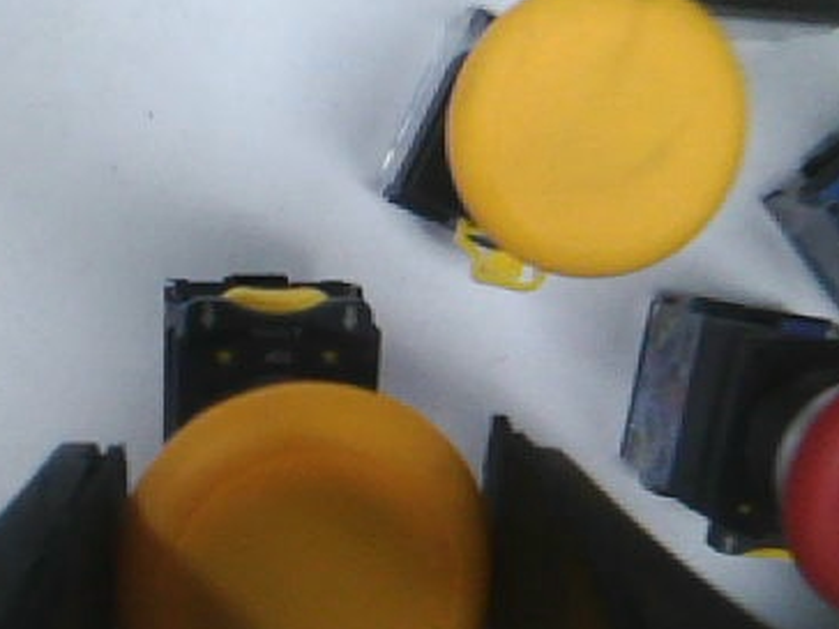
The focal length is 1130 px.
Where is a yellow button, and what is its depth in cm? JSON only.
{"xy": [595, 134], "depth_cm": 14.4}
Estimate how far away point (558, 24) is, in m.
0.14
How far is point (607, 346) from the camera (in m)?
0.23
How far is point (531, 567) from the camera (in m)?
0.11
